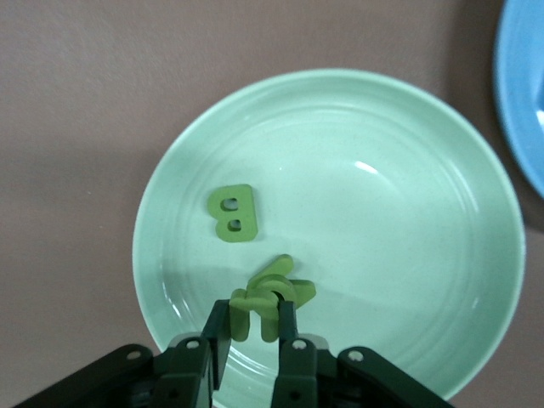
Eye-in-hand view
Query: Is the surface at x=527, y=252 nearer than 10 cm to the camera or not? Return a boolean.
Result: False
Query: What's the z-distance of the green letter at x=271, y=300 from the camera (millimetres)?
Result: Depth: 148 mm.
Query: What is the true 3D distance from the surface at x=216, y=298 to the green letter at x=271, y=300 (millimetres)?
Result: About 59 mm, straight-line.
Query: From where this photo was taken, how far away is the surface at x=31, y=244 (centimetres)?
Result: It's 20.2 cm away.
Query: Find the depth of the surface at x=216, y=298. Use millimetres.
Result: 196 mm.
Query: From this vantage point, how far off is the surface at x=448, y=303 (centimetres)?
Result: It's about 18.8 cm away.
